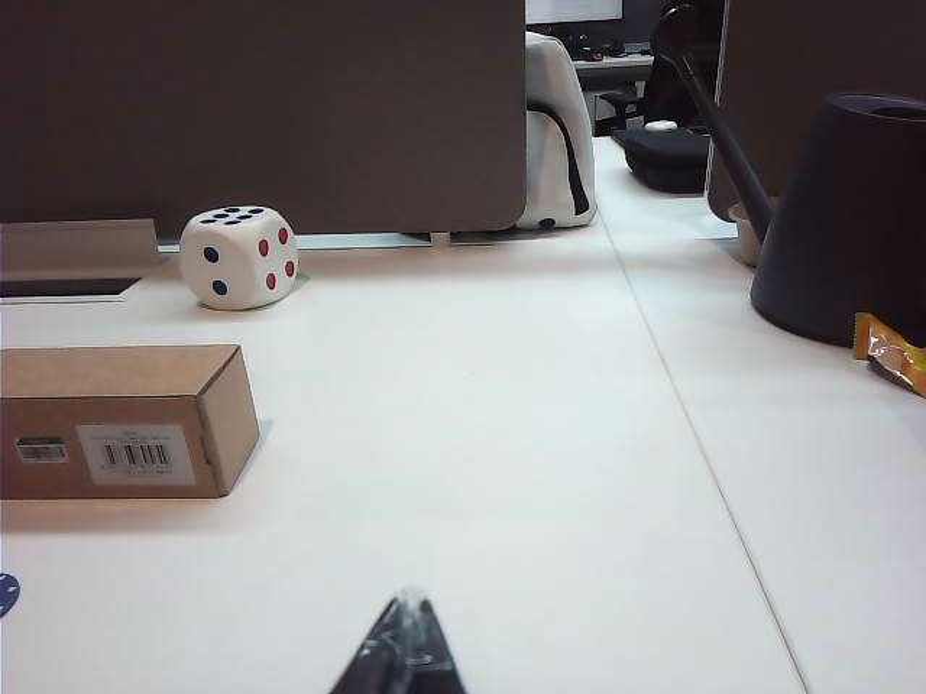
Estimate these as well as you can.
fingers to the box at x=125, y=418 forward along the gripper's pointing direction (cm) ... 21.6
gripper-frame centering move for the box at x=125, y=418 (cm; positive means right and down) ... -18.2, 13.8
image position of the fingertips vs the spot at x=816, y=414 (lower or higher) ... lower
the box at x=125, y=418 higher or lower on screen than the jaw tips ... higher
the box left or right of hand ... left
